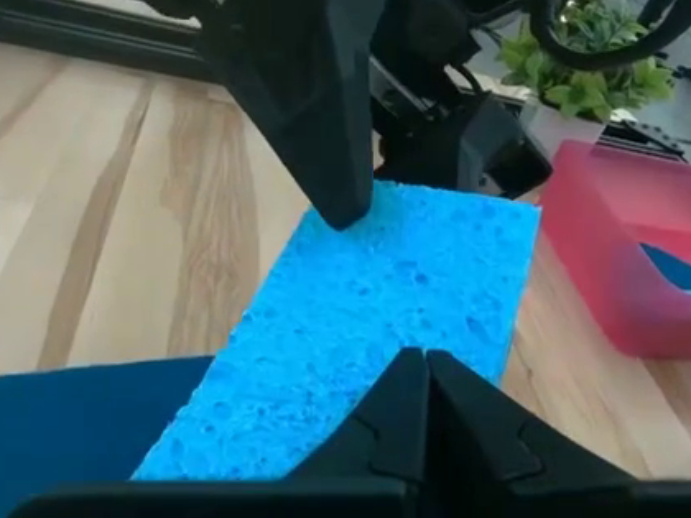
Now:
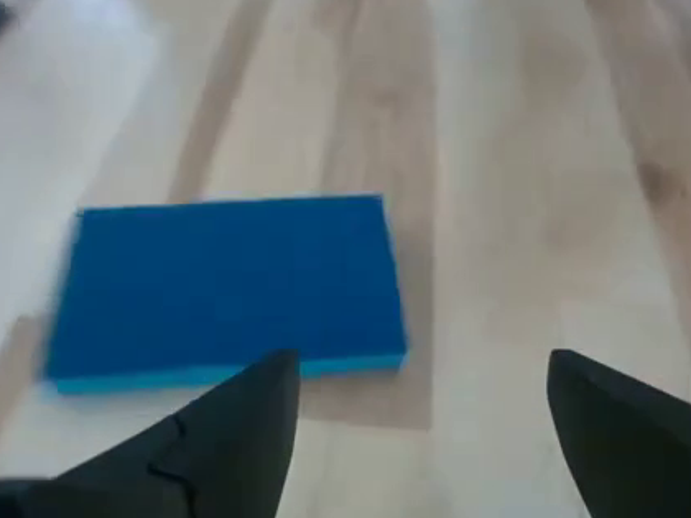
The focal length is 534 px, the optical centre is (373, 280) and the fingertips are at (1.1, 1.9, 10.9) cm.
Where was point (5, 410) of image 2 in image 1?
out of view
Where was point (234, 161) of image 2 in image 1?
[96, 326]
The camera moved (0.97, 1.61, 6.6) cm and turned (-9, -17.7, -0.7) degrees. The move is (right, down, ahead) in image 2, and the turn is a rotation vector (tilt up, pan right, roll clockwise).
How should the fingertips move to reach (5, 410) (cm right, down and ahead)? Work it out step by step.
In image 1: out of view, so can't triangulate
Estimated depth: about 19.2 cm
Right of the camera: about -13.4 cm
Down from the camera: about 4.7 cm
Offset = (right, down, depth) - fingertips = (-13.4, 4.7, 19.2) - (1.1, 1.9, 10.9) = (-14.5, 2.8, 8.3) cm
Would the fingertips close on that exact spot? no
